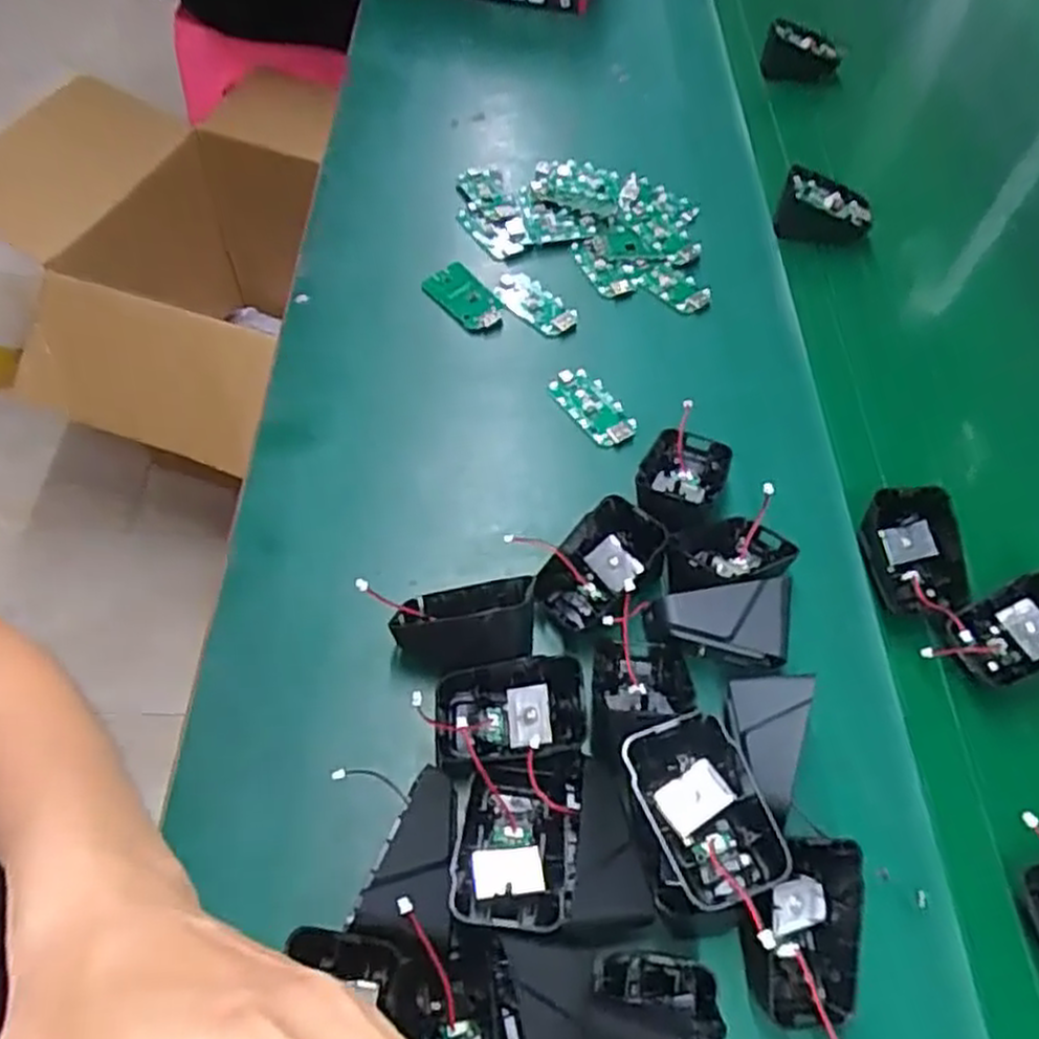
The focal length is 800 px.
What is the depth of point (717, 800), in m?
0.308
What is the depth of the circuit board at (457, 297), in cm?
55.1
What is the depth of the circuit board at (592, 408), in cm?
49.9
